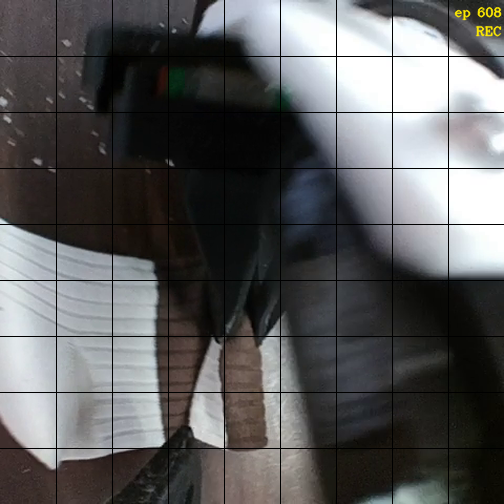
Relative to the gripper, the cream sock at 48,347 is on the left.
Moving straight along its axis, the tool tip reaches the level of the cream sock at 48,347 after 2.9 cm.
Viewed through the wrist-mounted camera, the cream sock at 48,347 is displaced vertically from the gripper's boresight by 0.8 cm up.
